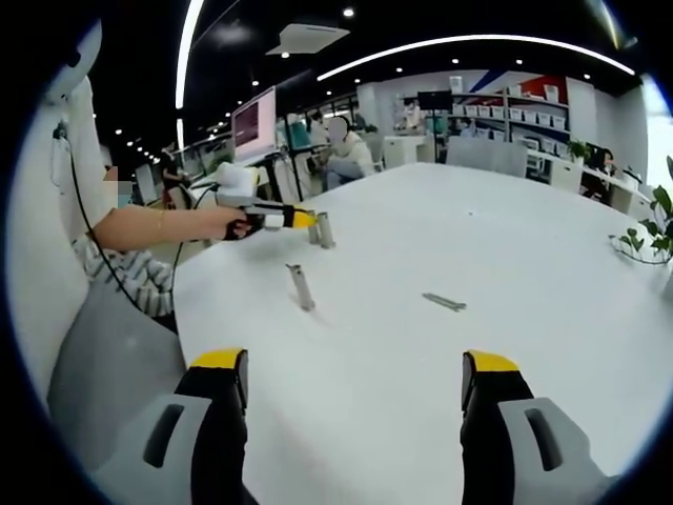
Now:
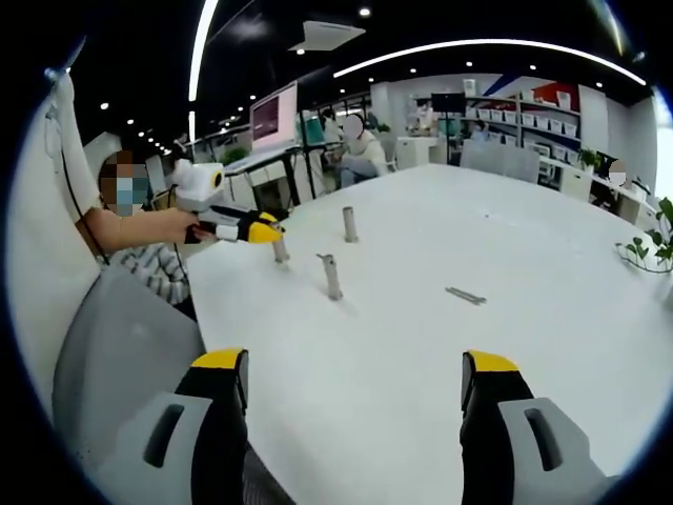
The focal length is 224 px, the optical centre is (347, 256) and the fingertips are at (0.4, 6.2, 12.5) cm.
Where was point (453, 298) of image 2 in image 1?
[432, 304]
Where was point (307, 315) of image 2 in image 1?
[281, 326]
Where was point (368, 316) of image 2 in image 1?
[340, 327]
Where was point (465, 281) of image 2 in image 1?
[446, 286]
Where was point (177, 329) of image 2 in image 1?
[159, 342]
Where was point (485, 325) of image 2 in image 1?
[468, 329]
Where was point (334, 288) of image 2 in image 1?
[305, 299]
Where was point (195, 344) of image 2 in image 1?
[175, 357]
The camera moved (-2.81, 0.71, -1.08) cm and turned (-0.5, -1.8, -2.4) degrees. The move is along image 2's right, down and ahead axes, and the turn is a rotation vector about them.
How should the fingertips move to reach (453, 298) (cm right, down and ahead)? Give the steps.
In image 1: (432, 304)
Lens distortion: too large to triangulate
Estimated depth ≈ 25.9 cm
Right of the camera ≈ 13.5 cm
Down from the camera ≈ 5.3 cm
Offset = (right, down, depth) - fingertips = (13.5, 5.3, 25.9) - (0.4, 6.2, 12.5) = (13.1, -0.9, 13.4) cm
Would the fingertips close on that exact spot? no
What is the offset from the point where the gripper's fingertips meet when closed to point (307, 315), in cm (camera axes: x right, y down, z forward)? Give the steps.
In image 1: (281, 326)
Lens distortion: too large to triangulate
Estimated depth ≈ 27.2 cm
Right of the camera ≈ -5.0 cm
Down from the camera ≈ 7.4 cm
Offset = (right, down, depth) - fingertips = (-5.0, 7.4, 27.2) - (0.4, 6.2, 12.5) = (-5.4, 1.2, 14.7) cm
Would the fingertips close on that exact spot? no
